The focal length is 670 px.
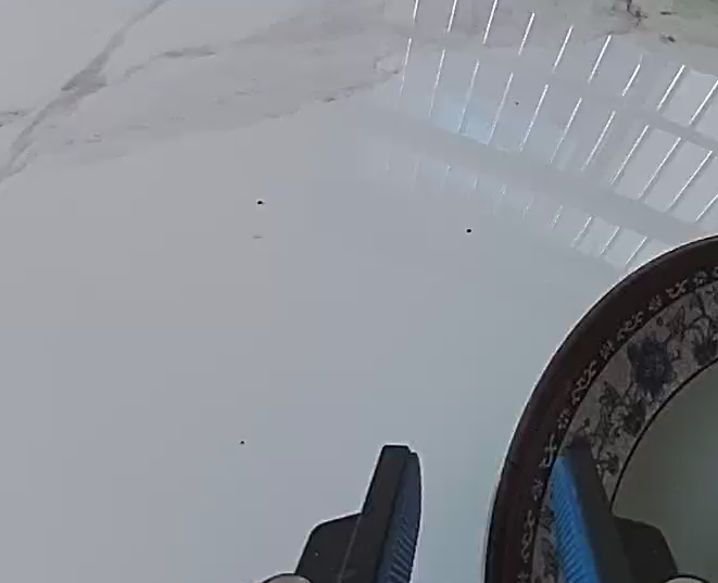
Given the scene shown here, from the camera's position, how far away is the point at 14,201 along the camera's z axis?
19.1 cm

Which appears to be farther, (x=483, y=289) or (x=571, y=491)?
(x=483, y=289)

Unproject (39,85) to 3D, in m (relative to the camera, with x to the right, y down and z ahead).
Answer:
(-0.119, -0.073, 0.215)

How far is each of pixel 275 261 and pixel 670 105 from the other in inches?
6.30

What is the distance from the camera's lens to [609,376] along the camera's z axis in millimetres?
146

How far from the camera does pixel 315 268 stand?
0.186 meters

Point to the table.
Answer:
(116, 212)

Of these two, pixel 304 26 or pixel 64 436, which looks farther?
pixel 304 26

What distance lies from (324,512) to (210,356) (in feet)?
0.164

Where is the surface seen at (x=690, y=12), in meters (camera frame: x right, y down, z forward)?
(0.149, -0.132, 0.261)

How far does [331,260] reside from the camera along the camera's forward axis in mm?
188

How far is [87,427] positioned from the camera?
0.161 m

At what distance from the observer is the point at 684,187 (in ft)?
0.686

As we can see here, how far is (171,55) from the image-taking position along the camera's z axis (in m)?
0.223

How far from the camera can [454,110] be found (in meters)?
0.217

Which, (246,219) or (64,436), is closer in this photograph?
(64,436)

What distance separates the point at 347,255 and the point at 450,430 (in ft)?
0.187

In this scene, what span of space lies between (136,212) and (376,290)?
76mm
